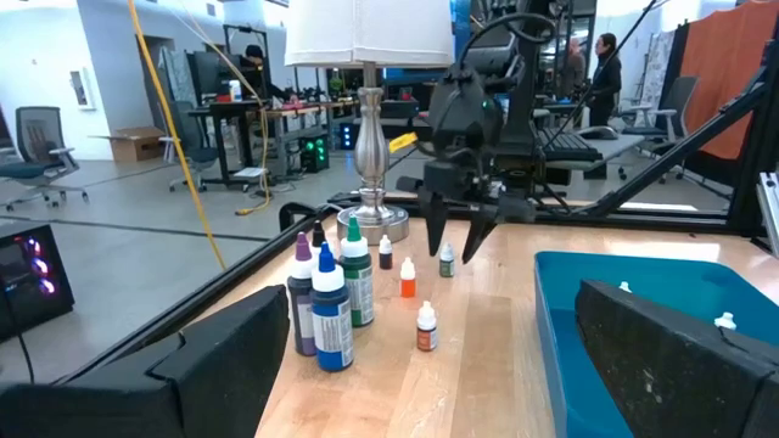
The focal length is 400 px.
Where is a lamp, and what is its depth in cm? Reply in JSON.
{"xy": [347, 34], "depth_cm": 47.0}
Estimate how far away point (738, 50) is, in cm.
322.1
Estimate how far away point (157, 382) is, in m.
0.058
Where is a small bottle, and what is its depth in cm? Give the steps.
Position in the image: (426, 320)
Edges: (427, 301), (427, 351)
Size in the image = 351 − 301 = 50 px
True size ≈ 4.8 cm
Distance from the camera = focal length × true size ÷ size in the image = 400 × 4.8 ÷ 50 = 38.4 cm
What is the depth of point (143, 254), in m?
2.576
